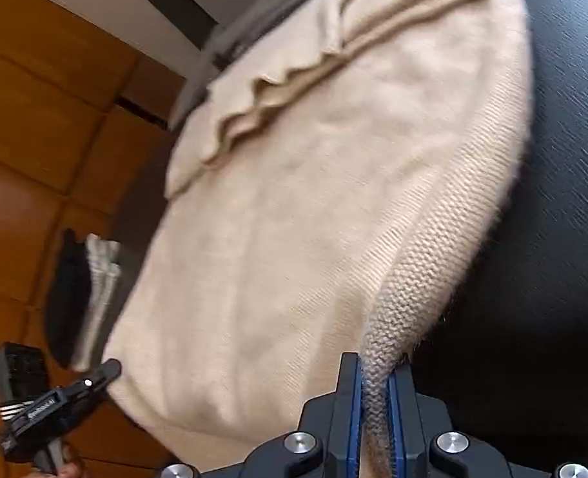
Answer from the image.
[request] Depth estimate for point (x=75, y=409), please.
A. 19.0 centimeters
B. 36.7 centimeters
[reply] B
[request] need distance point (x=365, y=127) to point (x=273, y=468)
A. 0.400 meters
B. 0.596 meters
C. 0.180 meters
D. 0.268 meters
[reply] C
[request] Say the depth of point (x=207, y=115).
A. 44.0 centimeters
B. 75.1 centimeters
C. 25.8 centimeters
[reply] A
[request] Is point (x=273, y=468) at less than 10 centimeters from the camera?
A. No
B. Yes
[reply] B
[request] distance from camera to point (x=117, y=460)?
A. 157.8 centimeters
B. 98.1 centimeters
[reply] B
